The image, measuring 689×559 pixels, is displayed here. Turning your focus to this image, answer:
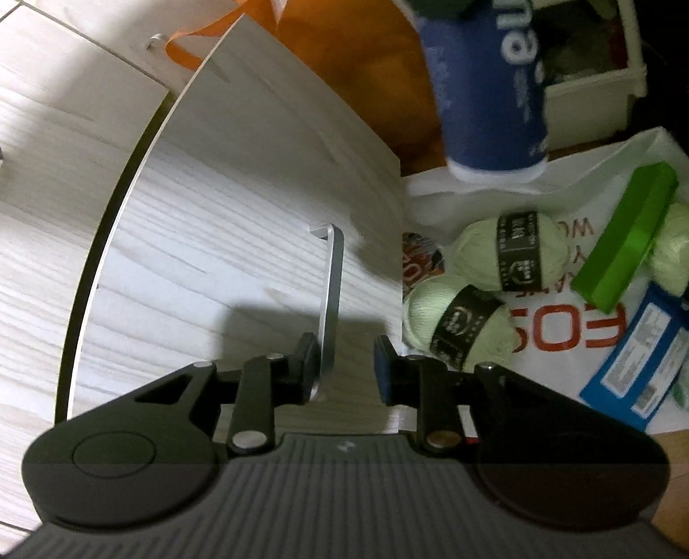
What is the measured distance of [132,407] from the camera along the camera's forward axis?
63 millimetres

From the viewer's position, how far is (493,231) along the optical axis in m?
0.282

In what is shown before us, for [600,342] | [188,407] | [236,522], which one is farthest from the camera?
[600,342]

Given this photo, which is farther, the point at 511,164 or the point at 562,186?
the point at 562,186

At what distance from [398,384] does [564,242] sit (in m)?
0.241

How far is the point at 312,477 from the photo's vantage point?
50 mm

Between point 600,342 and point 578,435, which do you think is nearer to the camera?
point 578,435

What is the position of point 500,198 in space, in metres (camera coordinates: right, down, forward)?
(0.143, -0.074, 0.272)

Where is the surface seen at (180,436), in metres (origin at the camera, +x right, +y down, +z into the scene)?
(-0.034, 0.033, 0.057)

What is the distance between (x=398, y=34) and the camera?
0.227m

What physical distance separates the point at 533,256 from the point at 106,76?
1.233ft

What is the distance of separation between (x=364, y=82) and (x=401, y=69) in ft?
0.126

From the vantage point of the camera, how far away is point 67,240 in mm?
142

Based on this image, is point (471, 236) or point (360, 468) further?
point (471, 236)

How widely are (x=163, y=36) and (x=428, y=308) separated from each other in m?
0.345

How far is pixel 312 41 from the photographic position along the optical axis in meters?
0.229

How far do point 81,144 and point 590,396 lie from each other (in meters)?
0.438

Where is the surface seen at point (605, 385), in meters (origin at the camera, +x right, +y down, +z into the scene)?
(0.227, 0.094, 0.210)

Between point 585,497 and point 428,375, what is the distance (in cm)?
6.2

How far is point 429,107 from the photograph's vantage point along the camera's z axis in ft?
1.012

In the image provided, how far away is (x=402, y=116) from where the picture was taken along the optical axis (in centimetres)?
31.9

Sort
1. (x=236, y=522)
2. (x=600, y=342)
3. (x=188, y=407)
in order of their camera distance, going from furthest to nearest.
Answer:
(x=600, y=342) → (x=188, y=407) → (x=236, y=522)

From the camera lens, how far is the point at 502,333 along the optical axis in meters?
0.265
